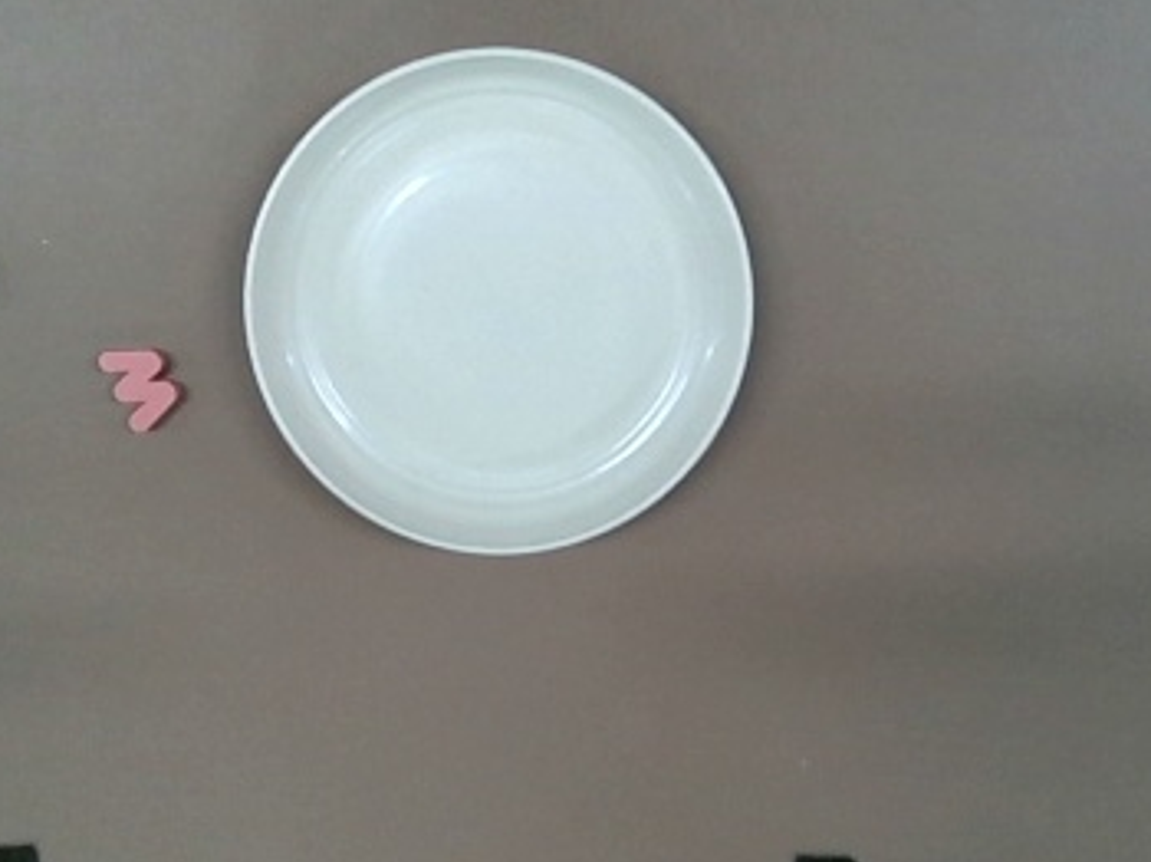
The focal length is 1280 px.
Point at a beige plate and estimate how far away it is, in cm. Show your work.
Location: (498, 301)
Edge pixels: (244, 302), (754, 302)
Apparent size = 754 - 244 = 510 px
Real size ≈ 19.9 cm
Depth = focal length × real size / apparent size = 1280 × 19.9 / 510 = 49.9 cm
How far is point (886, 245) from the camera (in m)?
0.512
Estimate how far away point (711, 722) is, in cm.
55.4
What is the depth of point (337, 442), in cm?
52.1
